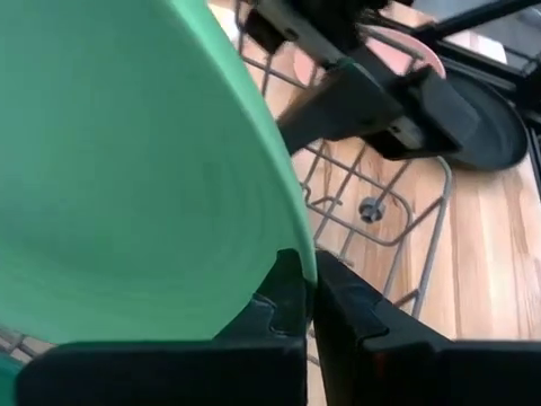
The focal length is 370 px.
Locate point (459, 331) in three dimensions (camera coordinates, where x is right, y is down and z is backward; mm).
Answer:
(186, 126, -352)

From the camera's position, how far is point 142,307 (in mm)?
159

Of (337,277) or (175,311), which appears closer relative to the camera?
(337,277)

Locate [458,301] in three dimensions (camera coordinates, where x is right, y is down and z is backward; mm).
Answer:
(194, 102, -371)

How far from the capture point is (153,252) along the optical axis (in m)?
0.144

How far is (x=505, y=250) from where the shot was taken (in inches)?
16.74

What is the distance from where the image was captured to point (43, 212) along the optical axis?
146mm

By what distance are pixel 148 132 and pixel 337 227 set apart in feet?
0.989

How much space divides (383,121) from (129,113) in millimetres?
94

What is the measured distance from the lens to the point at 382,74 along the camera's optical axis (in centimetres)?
14.9

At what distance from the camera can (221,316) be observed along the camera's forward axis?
0.471ft

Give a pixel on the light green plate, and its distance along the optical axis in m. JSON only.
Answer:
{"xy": [94, 169], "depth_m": 0.127}

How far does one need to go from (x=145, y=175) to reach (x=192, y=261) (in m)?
0.037

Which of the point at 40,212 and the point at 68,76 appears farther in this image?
the point at 40,212

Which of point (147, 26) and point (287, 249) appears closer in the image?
point (147, 26)

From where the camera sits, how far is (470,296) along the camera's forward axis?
0.378 meters

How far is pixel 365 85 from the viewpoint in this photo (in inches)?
5.32

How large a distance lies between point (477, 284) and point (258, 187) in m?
0.375
